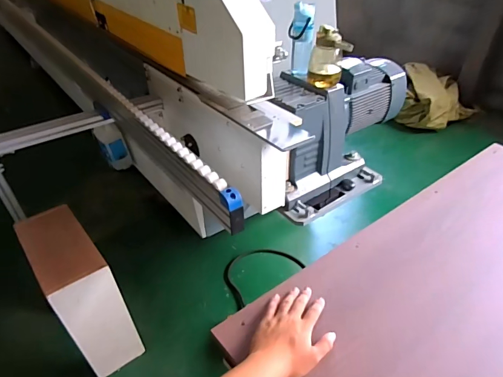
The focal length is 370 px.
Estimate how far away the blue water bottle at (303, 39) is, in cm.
131.2
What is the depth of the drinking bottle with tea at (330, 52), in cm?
126.1
